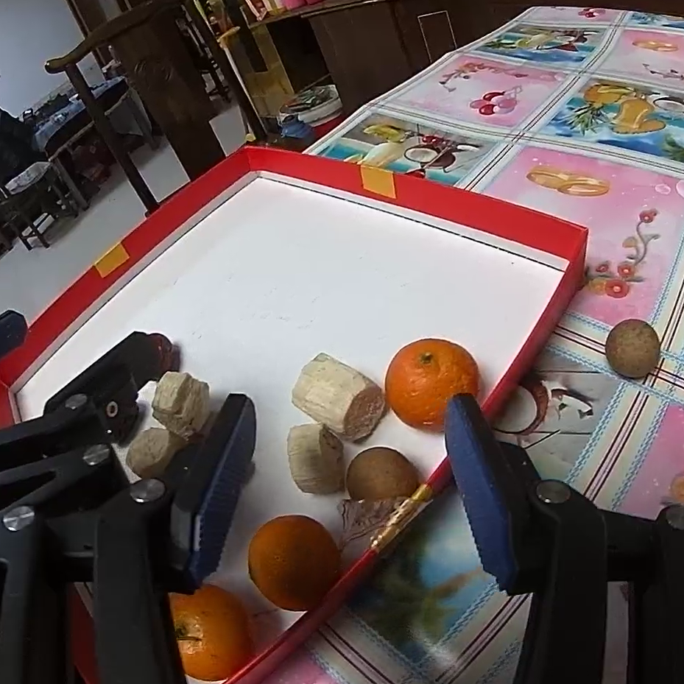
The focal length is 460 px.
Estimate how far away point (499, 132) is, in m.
0.310
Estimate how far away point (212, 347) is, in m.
0.224
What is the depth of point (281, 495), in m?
0.157
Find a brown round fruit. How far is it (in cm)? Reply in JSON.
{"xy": [379, 472], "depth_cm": 13.6}
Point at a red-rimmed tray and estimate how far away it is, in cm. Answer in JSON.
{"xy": [280, 259], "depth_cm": 25.9}
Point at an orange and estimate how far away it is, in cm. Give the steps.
Pixel: (428, 372)
Edges: (395, 412), (462, 348)
Apparent size = √((462 − 395)² + (412 − 348)²) = 93 px
Actual size ≈ 3.1 cm
Distance = focal length × actual size ÷ apparent size = 460 × 3.1 ÷ 93 = 15.3 cm
